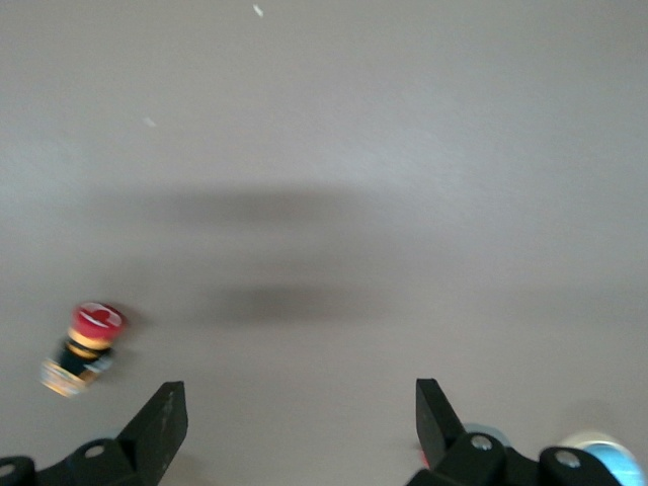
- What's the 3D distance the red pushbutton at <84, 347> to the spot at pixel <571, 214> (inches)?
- It's about 16.9 inches.
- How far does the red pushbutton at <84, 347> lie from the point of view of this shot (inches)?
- Around 13.1 inches.
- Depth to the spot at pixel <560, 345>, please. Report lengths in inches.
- I'd estimate 13.6 inches.
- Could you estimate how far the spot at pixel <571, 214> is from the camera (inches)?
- I'd estimate 12.9 inches.
